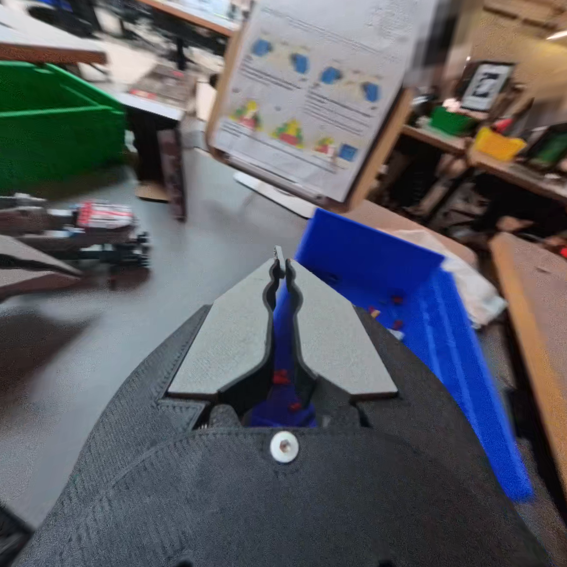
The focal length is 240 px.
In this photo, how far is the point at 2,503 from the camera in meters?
0.17

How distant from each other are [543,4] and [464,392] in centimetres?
726.4

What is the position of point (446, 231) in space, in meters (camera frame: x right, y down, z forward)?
(1.545, -0.494, 2.252)

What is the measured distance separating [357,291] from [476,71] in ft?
8.87

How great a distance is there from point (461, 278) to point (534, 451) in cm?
29.2

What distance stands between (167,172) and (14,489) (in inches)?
14.53

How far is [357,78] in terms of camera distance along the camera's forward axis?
400 millimetres

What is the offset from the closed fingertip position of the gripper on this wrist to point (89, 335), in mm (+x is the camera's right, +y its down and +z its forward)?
(-208, 70, 102)

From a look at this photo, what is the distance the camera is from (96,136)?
414 mm

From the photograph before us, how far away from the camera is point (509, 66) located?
1773mm

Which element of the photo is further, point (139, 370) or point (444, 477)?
point (139, 370)

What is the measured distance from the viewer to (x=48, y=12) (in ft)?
7.33

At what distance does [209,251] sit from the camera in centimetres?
38.3

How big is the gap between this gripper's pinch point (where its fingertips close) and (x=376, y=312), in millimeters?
274

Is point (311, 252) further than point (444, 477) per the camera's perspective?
Yes

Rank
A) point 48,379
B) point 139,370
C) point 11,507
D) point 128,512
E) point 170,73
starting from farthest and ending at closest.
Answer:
point 170,73
point 48,379
point 11,507
point 139,370
point 128,512

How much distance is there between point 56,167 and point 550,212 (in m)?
2.29

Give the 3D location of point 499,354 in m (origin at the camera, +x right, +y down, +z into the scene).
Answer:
(0.371, 0.122, 0.408)

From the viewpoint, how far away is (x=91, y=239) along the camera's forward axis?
0.898ft

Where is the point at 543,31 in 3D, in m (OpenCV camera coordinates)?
(4.379, -4.254, 4.010)

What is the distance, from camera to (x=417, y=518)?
0.04m

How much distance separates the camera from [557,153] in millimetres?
1283

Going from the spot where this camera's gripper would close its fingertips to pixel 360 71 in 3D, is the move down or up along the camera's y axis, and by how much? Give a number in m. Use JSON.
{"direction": "up", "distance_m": 0.341}

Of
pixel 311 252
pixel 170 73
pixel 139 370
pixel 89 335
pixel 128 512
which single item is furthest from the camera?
pixel 170 73

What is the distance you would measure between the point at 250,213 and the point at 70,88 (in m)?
0.43

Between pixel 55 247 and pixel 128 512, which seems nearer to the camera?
pixel 128 512

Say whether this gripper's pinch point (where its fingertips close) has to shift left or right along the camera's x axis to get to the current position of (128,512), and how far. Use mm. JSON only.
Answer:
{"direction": "left", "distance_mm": 26}
